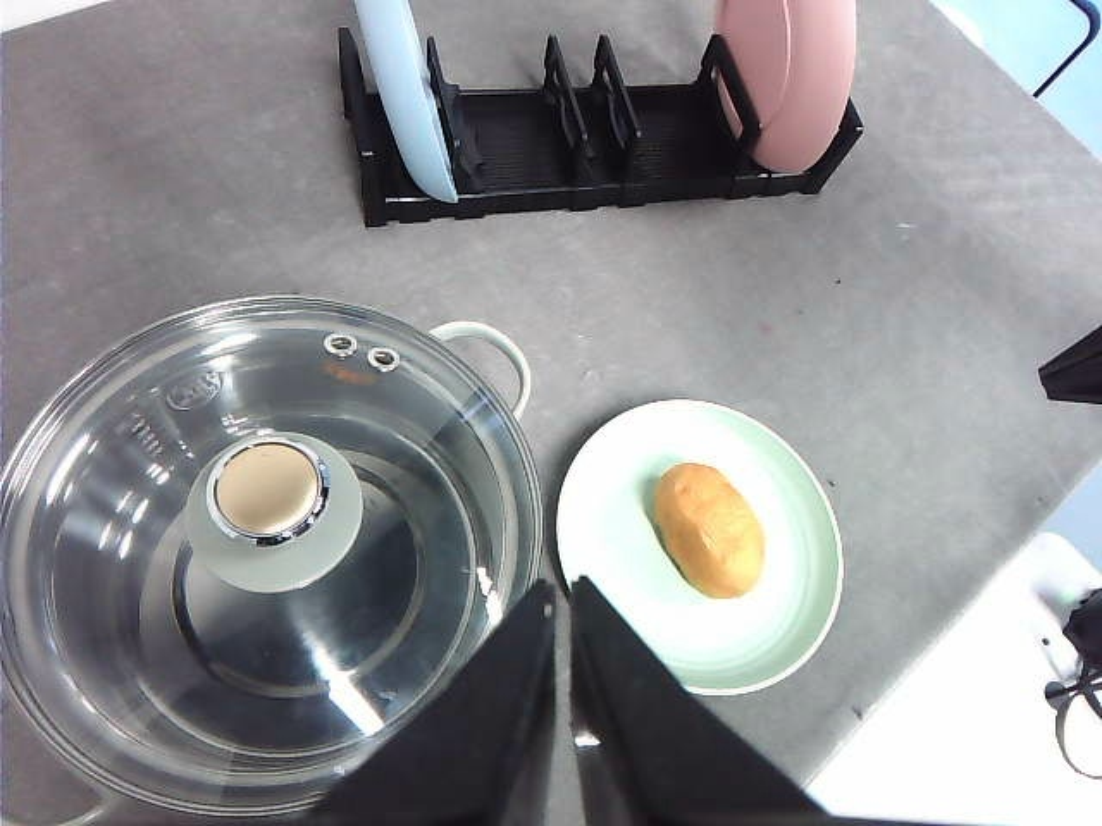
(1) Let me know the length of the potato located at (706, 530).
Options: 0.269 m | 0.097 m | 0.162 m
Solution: 0.097 m
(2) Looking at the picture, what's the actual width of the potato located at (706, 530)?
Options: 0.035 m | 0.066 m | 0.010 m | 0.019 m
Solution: 0.066 m
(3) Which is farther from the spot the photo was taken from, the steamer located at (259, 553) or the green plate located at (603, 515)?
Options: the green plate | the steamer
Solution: the green plate
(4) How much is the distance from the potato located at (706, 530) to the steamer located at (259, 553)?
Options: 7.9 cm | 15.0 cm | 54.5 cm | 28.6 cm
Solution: 28.6 cm
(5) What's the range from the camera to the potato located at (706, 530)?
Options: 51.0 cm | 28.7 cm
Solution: 51.0 cm
